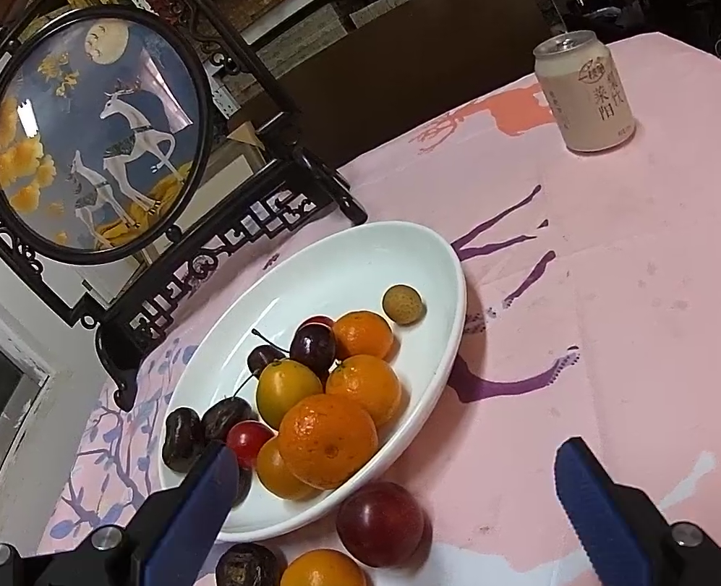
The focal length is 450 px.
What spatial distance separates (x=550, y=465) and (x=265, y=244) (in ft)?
1.55

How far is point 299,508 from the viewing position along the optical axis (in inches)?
8.74

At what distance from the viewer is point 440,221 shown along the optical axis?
0.36 meters

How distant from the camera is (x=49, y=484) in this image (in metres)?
1.02

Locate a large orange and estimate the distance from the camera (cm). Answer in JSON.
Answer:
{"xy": [327, 440], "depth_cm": 18.7}

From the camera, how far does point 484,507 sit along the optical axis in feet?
0.57

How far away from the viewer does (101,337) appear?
0.52 m

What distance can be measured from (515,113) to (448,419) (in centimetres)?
36.2

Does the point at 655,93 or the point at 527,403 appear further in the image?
the point at 655,93

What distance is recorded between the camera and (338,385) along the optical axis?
0.731 ft

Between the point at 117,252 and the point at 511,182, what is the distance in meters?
0.44

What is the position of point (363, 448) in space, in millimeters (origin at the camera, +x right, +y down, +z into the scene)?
(1, 69, 189)

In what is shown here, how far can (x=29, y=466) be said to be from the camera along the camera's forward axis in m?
1.00

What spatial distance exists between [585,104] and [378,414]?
265 millimetres

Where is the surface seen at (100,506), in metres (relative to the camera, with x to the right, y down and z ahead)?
(-0.291, 0.223, 0.384)

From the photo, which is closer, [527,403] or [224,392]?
[527,403]

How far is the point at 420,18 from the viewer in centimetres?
92.4

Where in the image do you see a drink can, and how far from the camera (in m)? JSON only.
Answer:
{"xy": [583, 92], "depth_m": 0.275}

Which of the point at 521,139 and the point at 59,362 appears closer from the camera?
the point at 521,139
